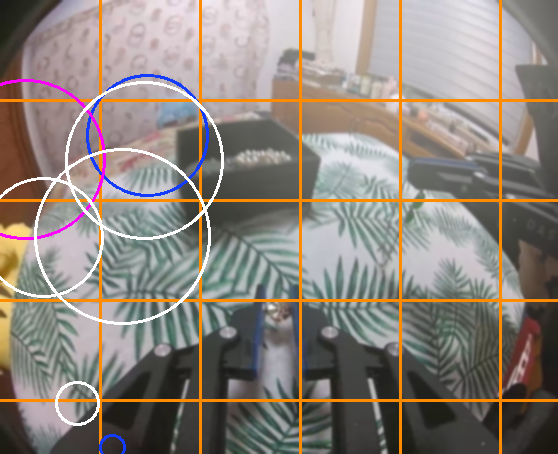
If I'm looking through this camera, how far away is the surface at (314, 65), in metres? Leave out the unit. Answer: 1.305
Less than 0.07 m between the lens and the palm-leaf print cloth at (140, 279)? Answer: no
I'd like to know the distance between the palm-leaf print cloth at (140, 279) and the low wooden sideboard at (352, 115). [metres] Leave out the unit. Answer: 1.544
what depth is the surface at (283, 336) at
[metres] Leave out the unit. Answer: 0.133
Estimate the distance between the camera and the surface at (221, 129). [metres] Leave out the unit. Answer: 0.241
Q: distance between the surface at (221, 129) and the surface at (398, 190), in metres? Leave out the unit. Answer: 0.258
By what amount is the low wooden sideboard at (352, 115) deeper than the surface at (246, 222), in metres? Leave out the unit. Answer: 1.049
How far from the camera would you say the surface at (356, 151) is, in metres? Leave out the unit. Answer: 0.347
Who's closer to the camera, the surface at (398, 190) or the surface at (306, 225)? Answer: surface at (306, 225)
